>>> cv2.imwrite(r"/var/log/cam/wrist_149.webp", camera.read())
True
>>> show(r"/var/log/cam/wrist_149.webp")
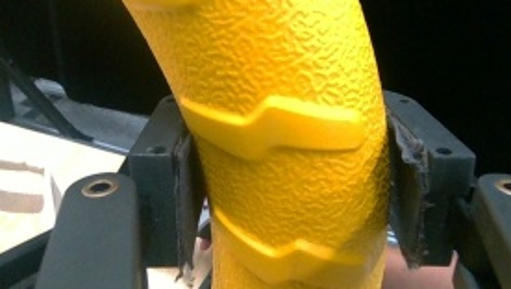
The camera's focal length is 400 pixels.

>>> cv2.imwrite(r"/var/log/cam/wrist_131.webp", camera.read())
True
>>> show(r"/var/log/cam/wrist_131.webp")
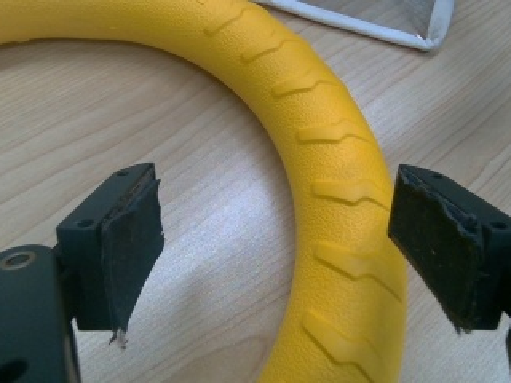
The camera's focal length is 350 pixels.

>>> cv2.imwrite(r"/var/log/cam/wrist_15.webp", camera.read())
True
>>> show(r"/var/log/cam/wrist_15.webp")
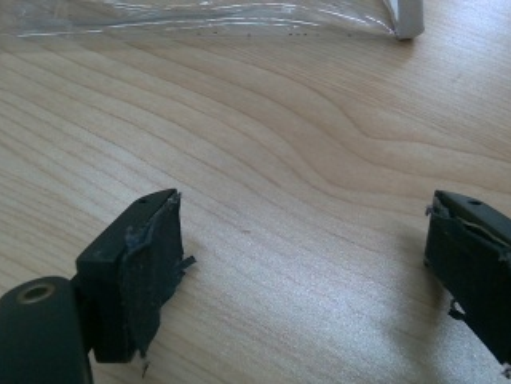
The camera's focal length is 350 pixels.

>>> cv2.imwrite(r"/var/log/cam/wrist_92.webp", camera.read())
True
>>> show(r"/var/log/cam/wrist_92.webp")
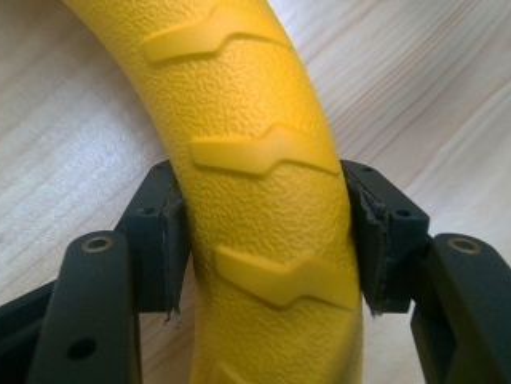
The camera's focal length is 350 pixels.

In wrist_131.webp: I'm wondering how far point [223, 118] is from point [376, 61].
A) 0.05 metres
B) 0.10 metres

B

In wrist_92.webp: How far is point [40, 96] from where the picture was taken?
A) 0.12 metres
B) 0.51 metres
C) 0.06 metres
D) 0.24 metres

A

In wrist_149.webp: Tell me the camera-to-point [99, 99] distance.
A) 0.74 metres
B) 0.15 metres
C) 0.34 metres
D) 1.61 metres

D

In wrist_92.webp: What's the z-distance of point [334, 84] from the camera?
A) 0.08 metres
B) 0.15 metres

B

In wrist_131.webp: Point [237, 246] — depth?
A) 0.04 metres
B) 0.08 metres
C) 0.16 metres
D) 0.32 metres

C

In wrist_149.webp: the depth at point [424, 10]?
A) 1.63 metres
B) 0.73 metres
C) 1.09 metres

C

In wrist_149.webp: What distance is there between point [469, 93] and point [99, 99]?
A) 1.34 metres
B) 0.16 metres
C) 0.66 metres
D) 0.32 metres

A

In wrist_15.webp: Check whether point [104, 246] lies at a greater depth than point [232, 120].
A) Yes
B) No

B

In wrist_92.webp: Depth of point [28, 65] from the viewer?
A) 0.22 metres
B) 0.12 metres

B

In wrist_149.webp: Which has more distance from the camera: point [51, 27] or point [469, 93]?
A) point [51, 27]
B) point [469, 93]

A

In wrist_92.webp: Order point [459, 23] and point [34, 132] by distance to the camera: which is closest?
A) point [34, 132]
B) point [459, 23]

A

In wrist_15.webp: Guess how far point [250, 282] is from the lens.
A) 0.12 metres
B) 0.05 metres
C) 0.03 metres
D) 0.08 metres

A

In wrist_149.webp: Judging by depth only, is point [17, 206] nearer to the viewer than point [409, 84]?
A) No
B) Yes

B

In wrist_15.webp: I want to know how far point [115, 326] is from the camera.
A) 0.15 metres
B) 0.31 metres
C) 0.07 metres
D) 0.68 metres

C

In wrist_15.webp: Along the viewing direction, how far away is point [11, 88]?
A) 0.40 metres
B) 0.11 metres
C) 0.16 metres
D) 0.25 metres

C

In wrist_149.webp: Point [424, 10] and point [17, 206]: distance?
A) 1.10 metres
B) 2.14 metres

A

